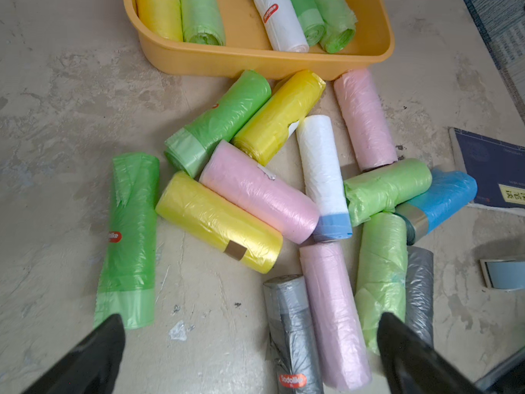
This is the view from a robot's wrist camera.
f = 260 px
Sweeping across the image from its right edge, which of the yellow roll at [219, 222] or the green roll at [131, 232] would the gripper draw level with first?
The yellow roll.
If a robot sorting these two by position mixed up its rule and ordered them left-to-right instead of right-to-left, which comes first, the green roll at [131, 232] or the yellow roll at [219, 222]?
The green roll.
